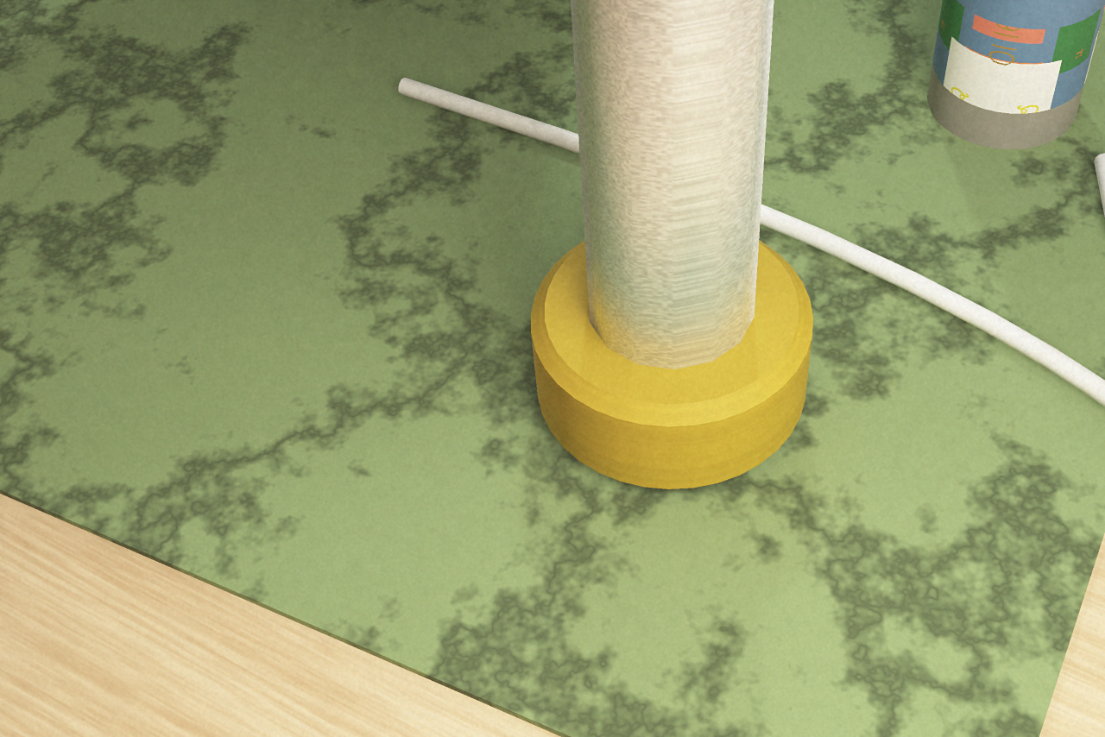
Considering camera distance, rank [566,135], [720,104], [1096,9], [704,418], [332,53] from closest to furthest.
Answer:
[720,104] < [704,418] < [1096,9] < [566,135] < [332,53]

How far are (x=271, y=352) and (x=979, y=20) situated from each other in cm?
23.6

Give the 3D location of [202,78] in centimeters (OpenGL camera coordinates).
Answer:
(-12.5, 10.3, -53.8)

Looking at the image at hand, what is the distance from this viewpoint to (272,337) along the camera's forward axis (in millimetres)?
454

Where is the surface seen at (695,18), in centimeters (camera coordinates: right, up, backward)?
(2.9, 7.1, -30.8)

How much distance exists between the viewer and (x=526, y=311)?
0.455 metres

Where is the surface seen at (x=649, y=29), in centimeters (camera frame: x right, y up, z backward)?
(2.0, 7.0, -31.1)

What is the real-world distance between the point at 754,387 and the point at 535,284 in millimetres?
99

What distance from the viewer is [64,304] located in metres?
0.468

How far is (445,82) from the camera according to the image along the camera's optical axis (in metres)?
0.528

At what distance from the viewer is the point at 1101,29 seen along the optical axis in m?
0.525

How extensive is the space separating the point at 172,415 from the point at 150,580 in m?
0.055

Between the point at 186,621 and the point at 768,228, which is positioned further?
the point at 768,228

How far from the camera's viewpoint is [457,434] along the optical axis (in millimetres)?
426

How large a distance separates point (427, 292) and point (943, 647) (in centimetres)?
18.6

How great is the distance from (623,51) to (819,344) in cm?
15.0

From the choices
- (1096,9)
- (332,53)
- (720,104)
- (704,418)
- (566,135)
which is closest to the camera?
(720,104)

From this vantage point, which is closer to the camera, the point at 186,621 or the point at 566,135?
the point at 186,621

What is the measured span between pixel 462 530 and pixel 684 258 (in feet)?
0.326

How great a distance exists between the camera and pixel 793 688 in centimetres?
36.8

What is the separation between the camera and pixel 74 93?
1.759 ft

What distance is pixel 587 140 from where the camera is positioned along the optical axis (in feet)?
1.145
